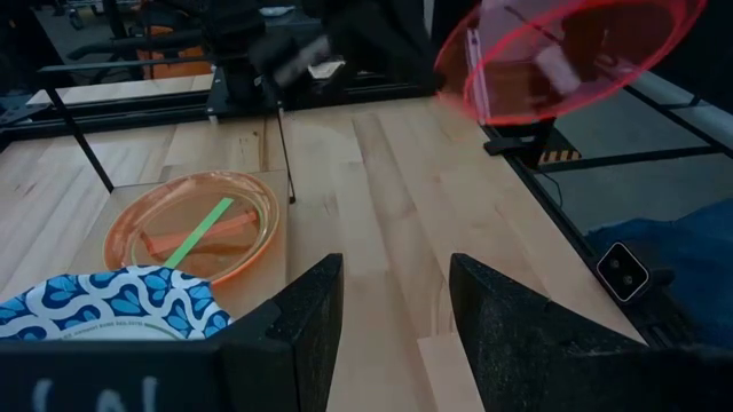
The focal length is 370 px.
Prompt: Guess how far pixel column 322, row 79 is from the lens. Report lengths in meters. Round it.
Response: 0.64

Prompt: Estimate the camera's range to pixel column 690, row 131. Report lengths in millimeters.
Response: 1984

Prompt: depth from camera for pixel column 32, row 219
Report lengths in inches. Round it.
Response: 18

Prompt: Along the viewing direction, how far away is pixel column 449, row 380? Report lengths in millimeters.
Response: 302

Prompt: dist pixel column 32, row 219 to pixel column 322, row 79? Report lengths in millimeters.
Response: 451

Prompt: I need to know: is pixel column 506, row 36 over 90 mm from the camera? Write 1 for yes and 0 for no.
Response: 1

